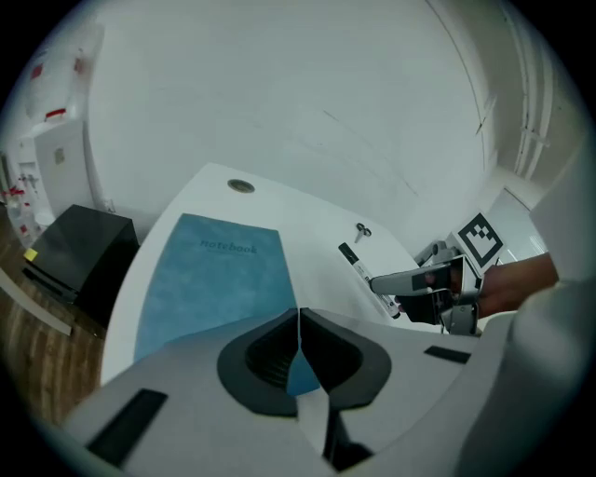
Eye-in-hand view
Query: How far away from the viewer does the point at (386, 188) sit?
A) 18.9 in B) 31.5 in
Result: B)
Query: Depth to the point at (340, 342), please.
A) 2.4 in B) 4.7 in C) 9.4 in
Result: A)
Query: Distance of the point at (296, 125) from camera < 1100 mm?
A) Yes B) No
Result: A)
